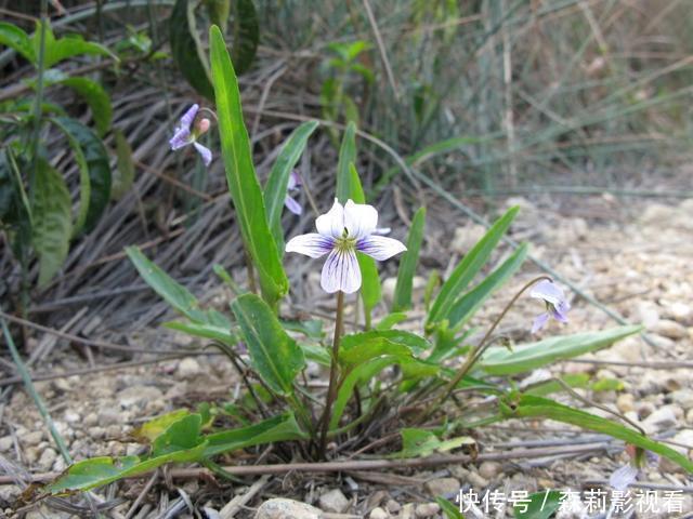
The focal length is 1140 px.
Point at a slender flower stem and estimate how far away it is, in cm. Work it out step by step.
Location: (331, 374)
Endpoints: (321, 456), (342, 292)
Size in pixels = sqrt((342 - 321)^2 + (456 - 292)^2) = 165 px
True size ≈ 3.2 cm
Distance from the camera = focal length * true size / size in pixels = 1140 * 3.2 / 165 = 22.1 cm
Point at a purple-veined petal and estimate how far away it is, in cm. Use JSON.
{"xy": [310, 244], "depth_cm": 19.4}
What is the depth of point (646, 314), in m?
0.305
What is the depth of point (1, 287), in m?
0.283
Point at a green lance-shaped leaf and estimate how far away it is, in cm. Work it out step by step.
Location: (245, 175)
Endpoints: (212, 26), (273, 305)
Size in pixels = sqrt((273 - 212)^2 + (305 - 26)^2) = 286 px
True size ≈ 5.3 cm
Distance from the camera = focal length * true size / size in pixels = 1140 * 5.3 / 286 = 21.1 cm
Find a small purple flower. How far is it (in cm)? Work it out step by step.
Location: (344, 244)
Endpoints: (286, 251), (377, 224)
Size in pixels = sqrt((377 - 286)^2 + (251 - 224)^2) = 95 px
True size ≈ 1.6 cm
Distance from the camera = focal length * true size / size in pixels = 1140 * 1.6 / 95 = 19.2 cm
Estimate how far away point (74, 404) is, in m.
0.258
